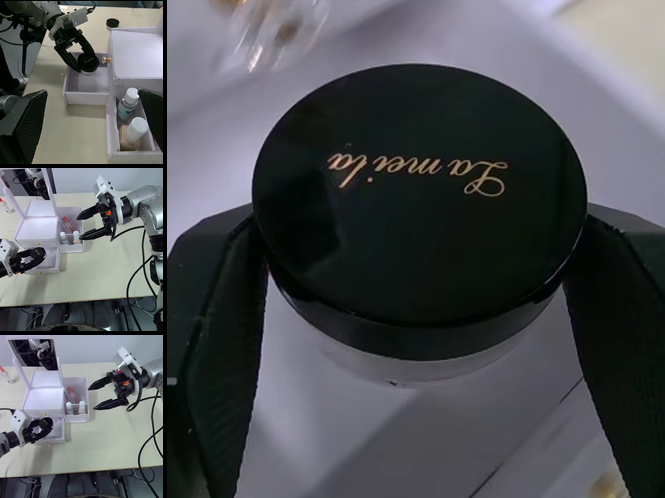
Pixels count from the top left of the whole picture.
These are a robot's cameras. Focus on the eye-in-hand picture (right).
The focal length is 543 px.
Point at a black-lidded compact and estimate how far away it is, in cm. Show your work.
Position in the image: (417, 207)
Edge pixels: (265, 142), (558, 275)
Span in the image = √((558 − 265)² + (275 − 142)²) = 322 px
Real span ≈ 4.9 cm
Depth = focal length × real span ÷ span in the image = 543 × 4.9 ÷ 322 = 8.3 cm
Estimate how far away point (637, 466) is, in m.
0.069
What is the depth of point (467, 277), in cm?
7.4
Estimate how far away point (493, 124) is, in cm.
9.0
